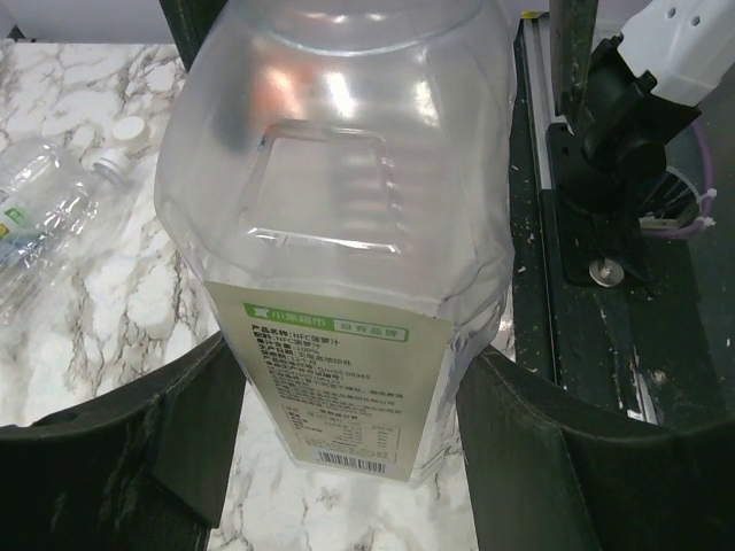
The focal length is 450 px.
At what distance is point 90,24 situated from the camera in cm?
66.4

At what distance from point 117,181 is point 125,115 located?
146mm

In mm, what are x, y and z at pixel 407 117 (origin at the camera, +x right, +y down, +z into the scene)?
(8, -34, 93)

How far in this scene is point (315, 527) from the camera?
1.060ft

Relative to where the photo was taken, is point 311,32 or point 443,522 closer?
point 311,32

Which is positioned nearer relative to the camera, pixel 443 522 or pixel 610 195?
pixel 443 522

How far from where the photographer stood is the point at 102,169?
0.451 m

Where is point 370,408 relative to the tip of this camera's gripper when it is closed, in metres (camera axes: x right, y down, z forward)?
(0.006, 0.016, -0.027)

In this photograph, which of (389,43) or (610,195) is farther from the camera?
(610,195)

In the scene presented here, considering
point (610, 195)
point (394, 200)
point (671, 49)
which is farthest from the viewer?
point (610, 195)

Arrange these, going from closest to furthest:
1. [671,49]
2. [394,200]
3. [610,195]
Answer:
[394,200], [671,49], [610,195]

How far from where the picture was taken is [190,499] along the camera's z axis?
9.5cm

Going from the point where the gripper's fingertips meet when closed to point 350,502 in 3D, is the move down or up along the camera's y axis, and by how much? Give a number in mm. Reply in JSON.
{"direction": "down", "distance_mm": 144}

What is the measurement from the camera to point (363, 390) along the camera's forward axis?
0.116 meters

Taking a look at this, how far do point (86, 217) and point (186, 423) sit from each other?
47.2cm

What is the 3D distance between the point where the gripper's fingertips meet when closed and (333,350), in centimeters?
4.4

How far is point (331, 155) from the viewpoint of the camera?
0.305ft

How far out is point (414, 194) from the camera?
0.294ft

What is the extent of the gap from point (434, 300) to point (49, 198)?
1.615ft

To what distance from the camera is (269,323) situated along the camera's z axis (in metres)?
0.103

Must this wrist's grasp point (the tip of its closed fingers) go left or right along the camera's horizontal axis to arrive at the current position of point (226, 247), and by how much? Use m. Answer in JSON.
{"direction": "left", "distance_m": 0.024}

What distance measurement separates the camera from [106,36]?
0.674m

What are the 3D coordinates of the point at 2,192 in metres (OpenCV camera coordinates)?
(-0.343, -0.083, 0.415)

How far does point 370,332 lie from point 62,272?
1.513 feet

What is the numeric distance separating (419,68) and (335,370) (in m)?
0.072

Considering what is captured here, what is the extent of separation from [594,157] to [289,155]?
0.331 meters

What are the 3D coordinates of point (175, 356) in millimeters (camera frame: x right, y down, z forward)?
(-172, 66, 393)
